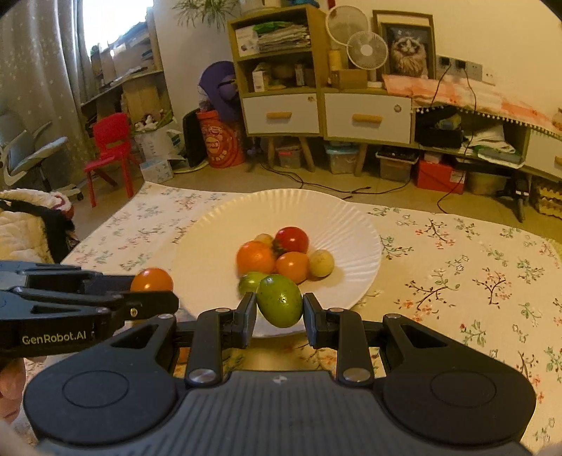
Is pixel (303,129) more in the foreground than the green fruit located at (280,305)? no
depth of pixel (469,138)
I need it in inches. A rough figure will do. 31 in
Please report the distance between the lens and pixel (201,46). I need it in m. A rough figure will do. 1.21 m
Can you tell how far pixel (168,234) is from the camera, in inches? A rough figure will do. 14 in
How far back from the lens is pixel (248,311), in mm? 114 mm
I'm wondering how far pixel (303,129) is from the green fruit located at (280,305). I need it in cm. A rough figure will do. 107 cm
